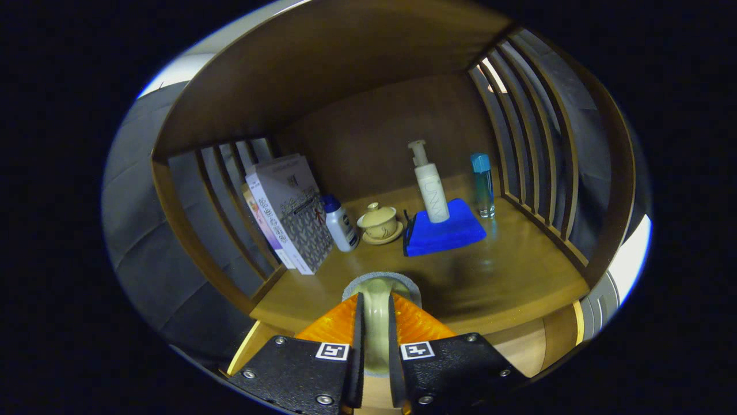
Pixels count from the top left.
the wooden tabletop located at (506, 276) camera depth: 189 mm
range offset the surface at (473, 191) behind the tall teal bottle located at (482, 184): 94 mm
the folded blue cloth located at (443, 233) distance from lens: 307 mm
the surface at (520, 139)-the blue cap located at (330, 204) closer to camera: the surface at (520, 139)
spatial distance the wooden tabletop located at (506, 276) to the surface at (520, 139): 252 mm
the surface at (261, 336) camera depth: 221 mm
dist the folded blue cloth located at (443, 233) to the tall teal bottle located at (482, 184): 130 mm
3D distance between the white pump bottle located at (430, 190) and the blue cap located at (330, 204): 192 mm
